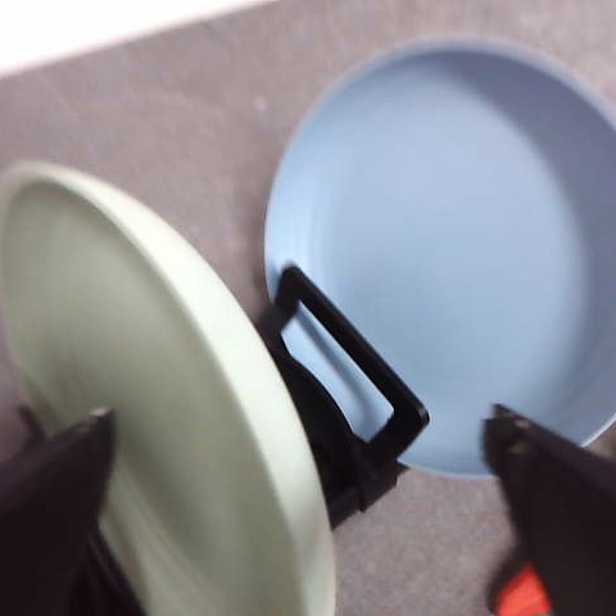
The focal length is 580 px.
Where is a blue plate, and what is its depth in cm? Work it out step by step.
Pixel: (485, 245)
Endpoints: (343, 79), (614, 422)
Size in the image = √((614 − 343)² + (422 − 79)²) = 437 px
Actual size ≈ 19.8 cm
Depth = focal length × actual size ÷ size in the image = 580 × 19.8 ÷ 437 = 26.3 cm
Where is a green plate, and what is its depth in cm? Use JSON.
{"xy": [158, 386], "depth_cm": 18.4}
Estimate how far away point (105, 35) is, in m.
0.504
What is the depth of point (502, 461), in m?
0.107
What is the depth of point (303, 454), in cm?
14.7
